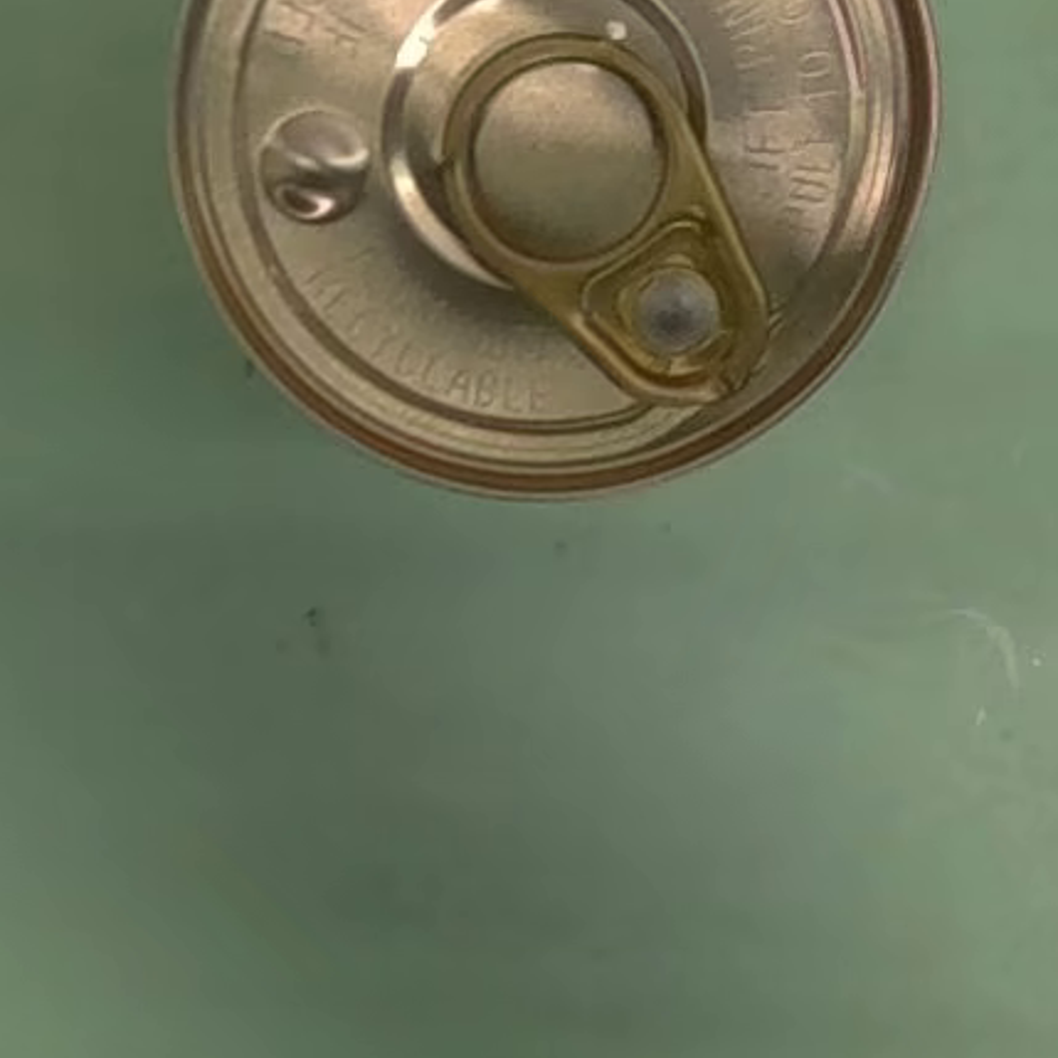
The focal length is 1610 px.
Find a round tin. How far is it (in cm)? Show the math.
Pixel: (558, 38)
Endpoints: (176, 109), (935, 109)
Size in the image = 935 - 176 = 759 px
Physical size ~ 6.8 cm
Distance from the camera = focal length * physical size / size in the image = 1610 * 6.8 / 759 = 14.4 cm
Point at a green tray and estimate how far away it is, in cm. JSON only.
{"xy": [504, 901], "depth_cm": 20.3}
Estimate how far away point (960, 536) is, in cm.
19.0
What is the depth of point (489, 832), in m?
0.202
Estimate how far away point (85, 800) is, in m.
0.205
